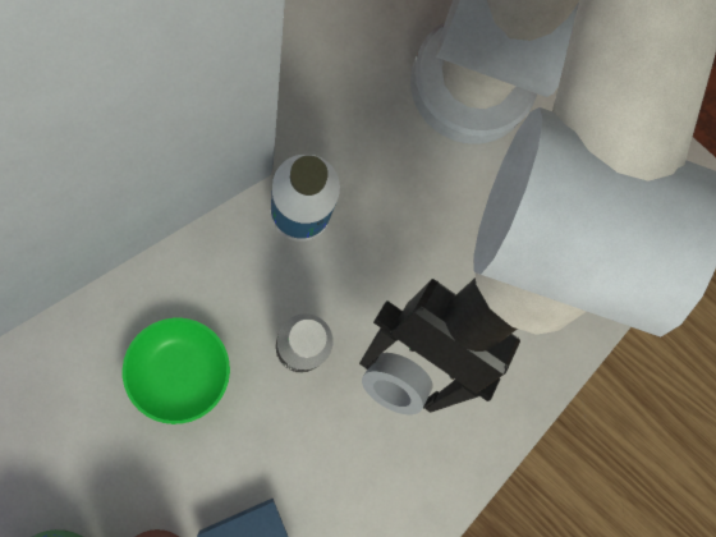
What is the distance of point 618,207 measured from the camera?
43.0 centimetres

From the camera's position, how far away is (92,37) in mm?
401

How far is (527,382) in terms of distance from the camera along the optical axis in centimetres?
85.6

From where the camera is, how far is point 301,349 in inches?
28.21

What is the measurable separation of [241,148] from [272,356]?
0.701 feet

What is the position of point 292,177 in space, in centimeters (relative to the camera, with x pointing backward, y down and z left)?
(-71.3, -7.2, 5.2)

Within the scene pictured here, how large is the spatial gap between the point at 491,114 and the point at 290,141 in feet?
0.637

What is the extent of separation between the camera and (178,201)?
2.449 feet

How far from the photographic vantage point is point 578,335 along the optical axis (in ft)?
2.851

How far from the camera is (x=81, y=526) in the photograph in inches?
31.23

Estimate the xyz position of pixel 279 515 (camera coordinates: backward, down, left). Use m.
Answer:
(-0.782, 0.215, 0.068)

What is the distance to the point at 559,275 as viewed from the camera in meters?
0.445
